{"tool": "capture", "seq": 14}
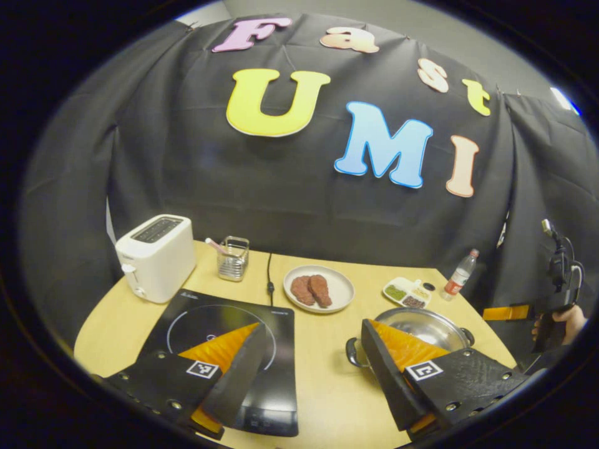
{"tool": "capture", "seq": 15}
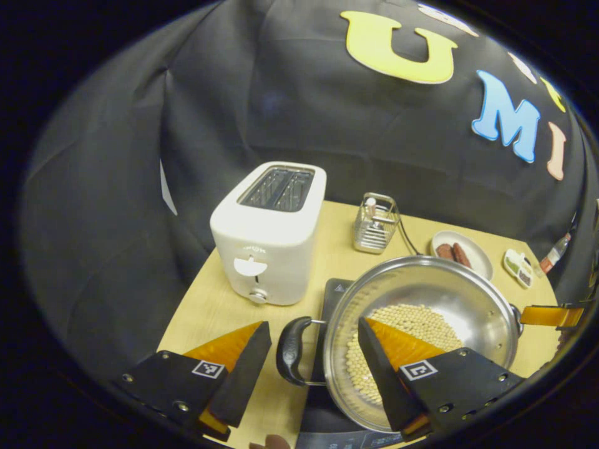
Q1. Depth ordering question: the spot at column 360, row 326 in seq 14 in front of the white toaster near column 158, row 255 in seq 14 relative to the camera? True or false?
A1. false

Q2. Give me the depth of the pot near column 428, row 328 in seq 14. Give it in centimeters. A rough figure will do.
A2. 38 centimetres

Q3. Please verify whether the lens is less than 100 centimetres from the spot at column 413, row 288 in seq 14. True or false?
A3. true

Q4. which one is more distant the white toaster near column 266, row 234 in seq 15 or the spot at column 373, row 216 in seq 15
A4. the spot at column 373, row 216 in seq 15

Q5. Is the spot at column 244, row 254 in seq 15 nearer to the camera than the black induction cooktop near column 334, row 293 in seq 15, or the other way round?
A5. the spot at column 244, row 254 in seq 15

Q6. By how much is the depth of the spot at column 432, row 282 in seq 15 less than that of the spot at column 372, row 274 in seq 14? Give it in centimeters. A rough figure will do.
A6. 50 centimetres

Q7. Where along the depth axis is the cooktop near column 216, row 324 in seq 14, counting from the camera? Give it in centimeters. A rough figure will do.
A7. 34 centimetres

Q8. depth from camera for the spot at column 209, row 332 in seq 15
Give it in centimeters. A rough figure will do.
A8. 25 centimetres

